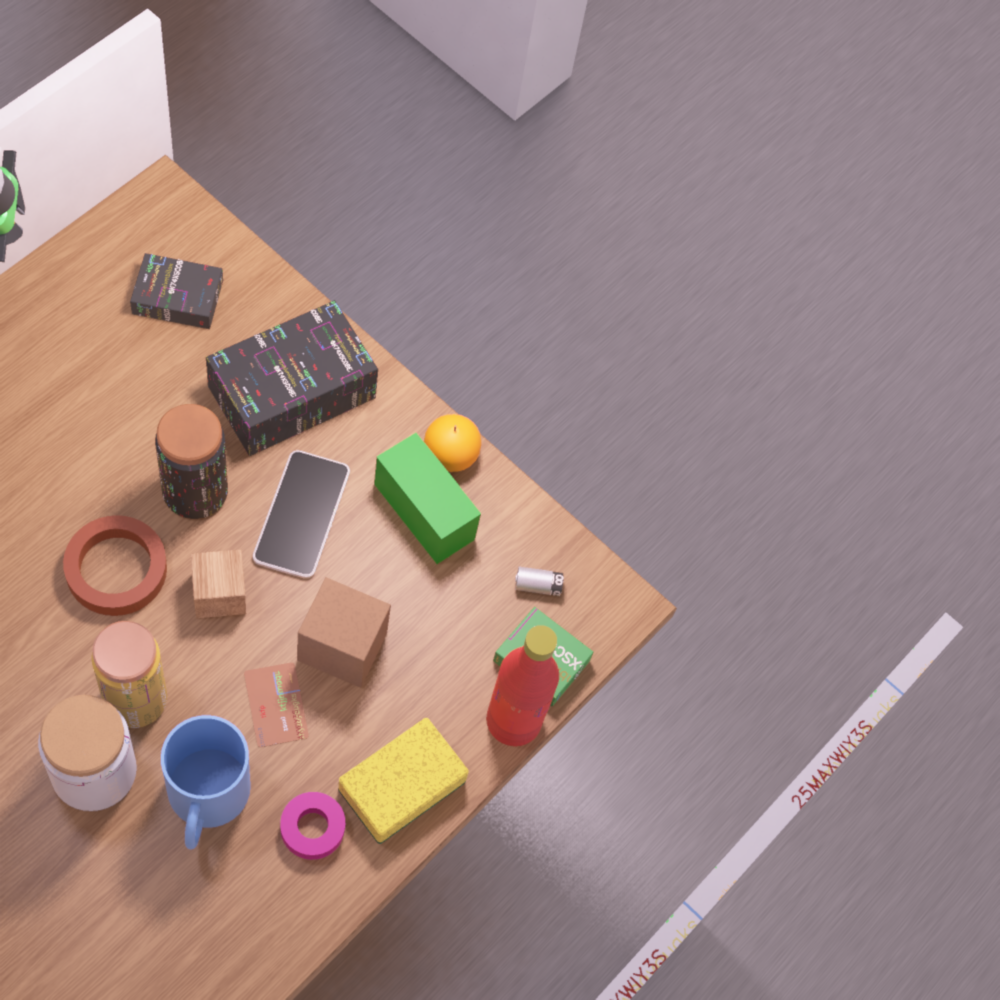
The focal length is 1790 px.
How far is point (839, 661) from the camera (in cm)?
285.7
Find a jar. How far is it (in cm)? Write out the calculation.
Pixel: (192, 461)
Edges: (158, 463), (225, 459)
Size in the image = √((225 − 158)² + (463 − 459)²) = 67 px
Real size ≈ 6.9 cm
Distance from the camera = focal length × real size / size in the image = 1790 × 6.9 / 67 = 184.3 cm
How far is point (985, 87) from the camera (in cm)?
341.1
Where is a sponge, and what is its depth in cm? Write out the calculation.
Pixel: (402, 780)
Edges: (356, 813), (449, 746)
Size in the image = √((449 − 356)² + (813 − 746)²) = 115 px
Real size ≈ 11.8 cm
Distance from the camera = focal length × real size / size in the image = 1790 × 11.8 / 115 = 183.7 cm
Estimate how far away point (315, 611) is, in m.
1.850
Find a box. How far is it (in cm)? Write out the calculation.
Pixel: (343, 632)
Edges: (306, 616), (379, 647)
Size in the image = √((379 − 306)² + (647 − 616)²) = 79 px
Real size ≈ 8.2 cm
Distance from the camera = focal length × real size / size in the image = 1790 × 8.2 / 79 = 185.8 cm
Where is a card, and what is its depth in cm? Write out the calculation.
Pixel: (276, 704)
Edges: (269, 666), (283, 742)
Size in the image = √((283 − 269)² + (742 − 666)²) = 77 px
Real size ≈ 8.5 cm
Distance from the camera = focal length × real size / size in the image = 1790 × 8.5 / 77 = 197.6 cm
